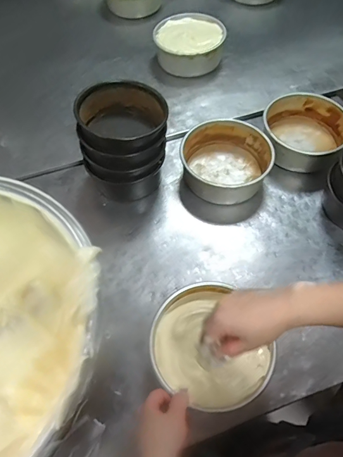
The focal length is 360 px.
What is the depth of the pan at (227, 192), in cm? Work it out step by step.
Edges: (179, 157), (275, 157)
Actual size ~ 20.3 cm
Apparent size = 275 - 179 = 96 px
Distance = focal length * actual size / apparent size = 360 * 20.3 / 96 = 76.1 cm
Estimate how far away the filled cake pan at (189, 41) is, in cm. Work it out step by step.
Edges: (152, 35), (226, 35)
Actual size ~ 19.9 cm
Apparent size = 226 - 152 = 74 px
Distance = focal length * actual size / apparent size = 360 * 19.9 / 74 = 96.8 cm
